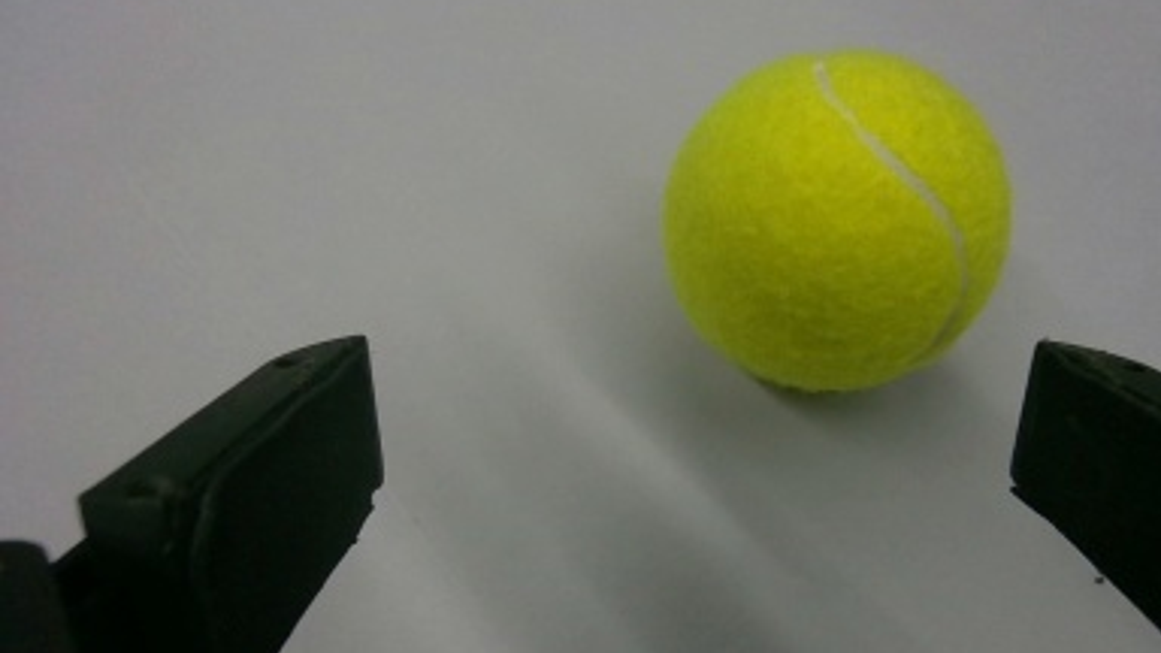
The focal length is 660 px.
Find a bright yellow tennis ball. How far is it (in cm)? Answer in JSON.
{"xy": [835, 219], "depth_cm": 10.2}
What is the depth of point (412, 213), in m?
0.17
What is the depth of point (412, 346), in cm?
16.0
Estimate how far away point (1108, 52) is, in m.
0.19
